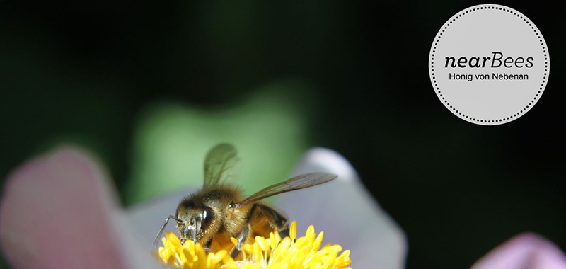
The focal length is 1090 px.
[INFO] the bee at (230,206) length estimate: 1.6 cm
